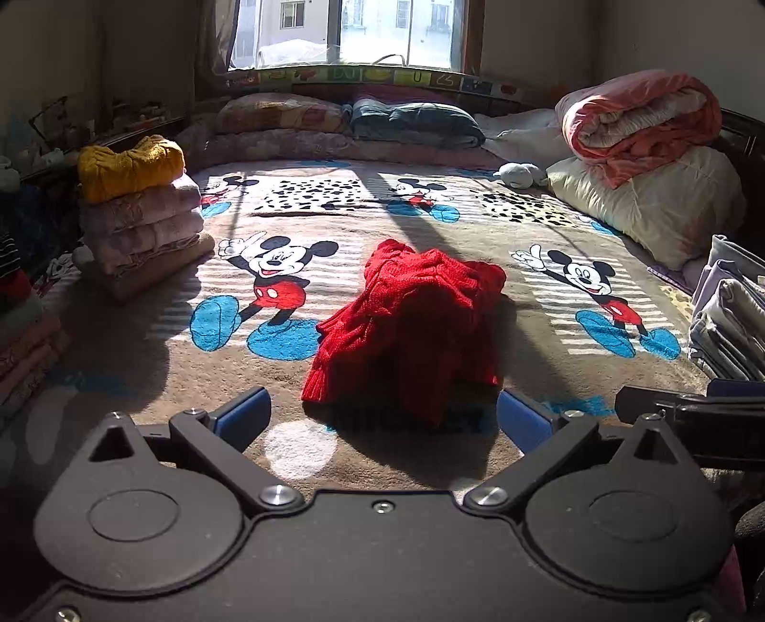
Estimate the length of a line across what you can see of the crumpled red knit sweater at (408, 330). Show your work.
Actual size: about 22.5 cm
Opposite edges: (329, 317), (496, 346)
Size in the image = sqrt((496 - 329)^2 + (346 - 317)^2) = 169 px
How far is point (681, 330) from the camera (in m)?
0.51
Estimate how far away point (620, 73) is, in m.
1.24
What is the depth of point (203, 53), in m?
1.28
